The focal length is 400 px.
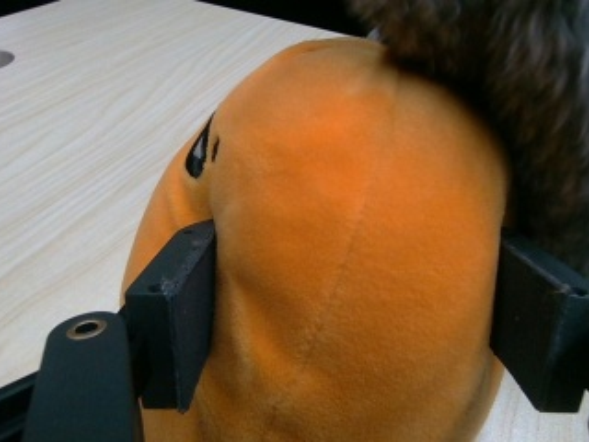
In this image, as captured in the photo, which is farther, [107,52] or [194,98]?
[107,52]

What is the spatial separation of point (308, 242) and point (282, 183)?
0.01 meters

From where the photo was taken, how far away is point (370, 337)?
0.07 meters

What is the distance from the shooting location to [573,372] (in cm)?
6.6

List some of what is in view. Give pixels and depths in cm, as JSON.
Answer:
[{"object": "upright orange plush", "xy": [334, 240], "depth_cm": 7.2}]

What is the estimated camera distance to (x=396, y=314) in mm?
71

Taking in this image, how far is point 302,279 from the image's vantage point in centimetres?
7.3

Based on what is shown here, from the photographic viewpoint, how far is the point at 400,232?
0.07 meters

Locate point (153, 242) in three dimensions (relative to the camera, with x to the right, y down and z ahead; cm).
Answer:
(-3.5, 0.5, 9.9)

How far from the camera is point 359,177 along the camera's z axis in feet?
0.24

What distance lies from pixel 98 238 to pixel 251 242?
17.1cm

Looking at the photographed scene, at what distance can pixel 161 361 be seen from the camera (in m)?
0.07

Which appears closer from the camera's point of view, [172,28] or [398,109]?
[398,109]

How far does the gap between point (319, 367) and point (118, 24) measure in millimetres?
476

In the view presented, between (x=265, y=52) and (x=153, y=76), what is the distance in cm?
11.3

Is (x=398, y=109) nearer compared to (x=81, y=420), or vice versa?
(x=81, y=420)

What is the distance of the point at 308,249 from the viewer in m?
0.07

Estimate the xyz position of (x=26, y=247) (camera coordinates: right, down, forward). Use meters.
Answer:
(-0.139, 0.014, 0.211)
